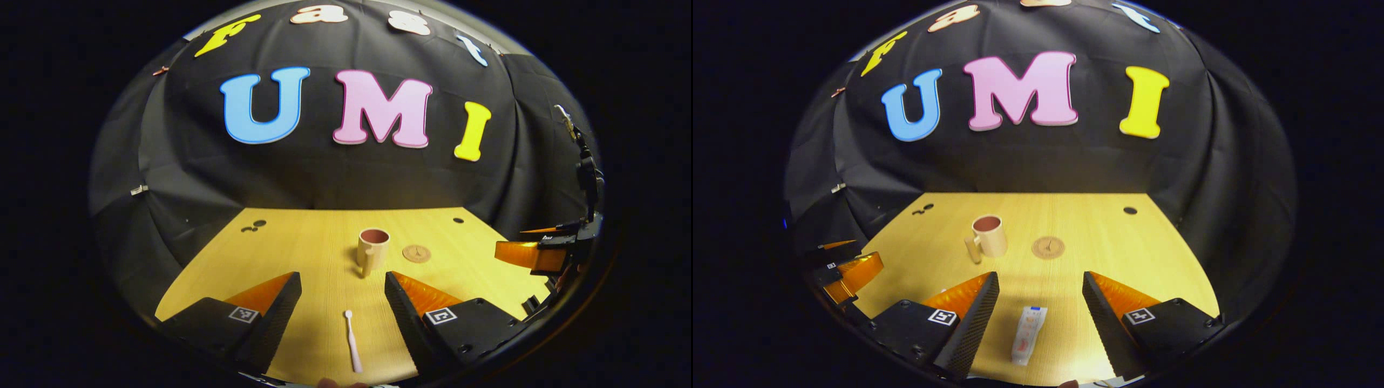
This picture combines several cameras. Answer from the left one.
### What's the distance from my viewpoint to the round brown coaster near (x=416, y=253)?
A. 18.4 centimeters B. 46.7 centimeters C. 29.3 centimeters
B.

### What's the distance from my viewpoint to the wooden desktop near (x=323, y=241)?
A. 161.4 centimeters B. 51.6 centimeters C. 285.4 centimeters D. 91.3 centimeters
B.

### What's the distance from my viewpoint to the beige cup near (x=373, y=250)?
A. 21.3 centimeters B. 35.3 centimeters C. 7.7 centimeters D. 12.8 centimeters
B.

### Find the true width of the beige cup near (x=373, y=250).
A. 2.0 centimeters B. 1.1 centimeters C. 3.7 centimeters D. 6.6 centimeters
D.

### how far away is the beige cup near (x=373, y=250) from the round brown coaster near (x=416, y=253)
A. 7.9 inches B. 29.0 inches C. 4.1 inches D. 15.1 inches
A.

